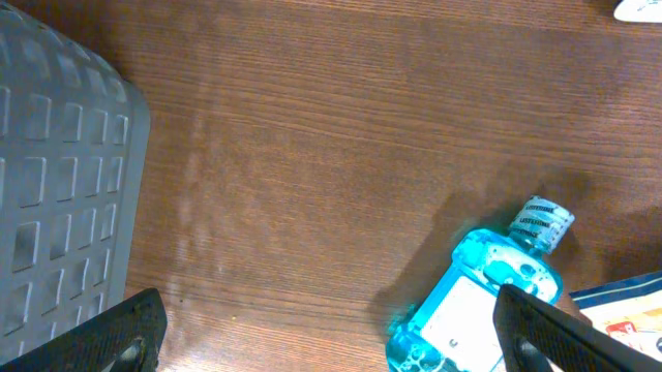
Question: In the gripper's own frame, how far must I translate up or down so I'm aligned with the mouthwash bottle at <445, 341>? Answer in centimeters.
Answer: Down by 14.1 centimeters.

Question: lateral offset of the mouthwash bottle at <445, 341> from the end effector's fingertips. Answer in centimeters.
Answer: Right by 8.5 centimeters.

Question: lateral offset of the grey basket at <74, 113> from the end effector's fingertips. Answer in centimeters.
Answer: Left by 16.4 centimeters.

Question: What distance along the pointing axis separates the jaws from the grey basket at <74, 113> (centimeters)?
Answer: ~14.1 centimeters.

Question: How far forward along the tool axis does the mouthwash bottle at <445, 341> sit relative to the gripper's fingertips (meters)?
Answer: ~0.102 meters.

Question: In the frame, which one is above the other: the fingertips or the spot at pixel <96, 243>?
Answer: The spot at pixel <96, 243>.

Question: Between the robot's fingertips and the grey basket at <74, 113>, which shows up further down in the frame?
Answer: The robot's fingertips.

